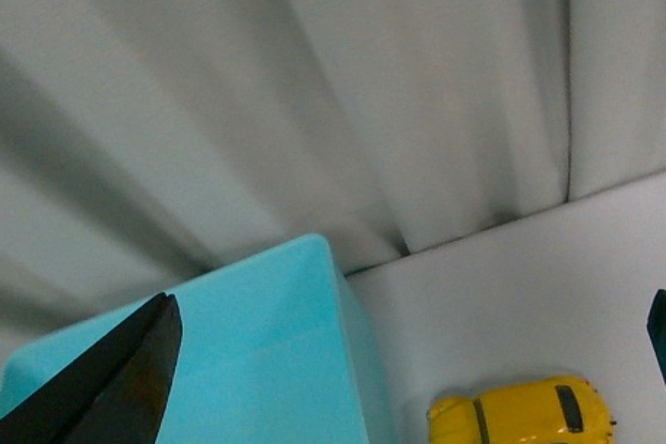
Lining my fingers up with the teal bin at (281, 428) takes a sideways move of 6 cm left.
To point right at the glossy yellow beetle toy at (549, 422), I need to shift 10 cm right and 21 cm down.
Viewed through the wrist-mounted camera, the teal bin at (281, 428) is displaced vertically from the gripper's boresight by 28 cm down.
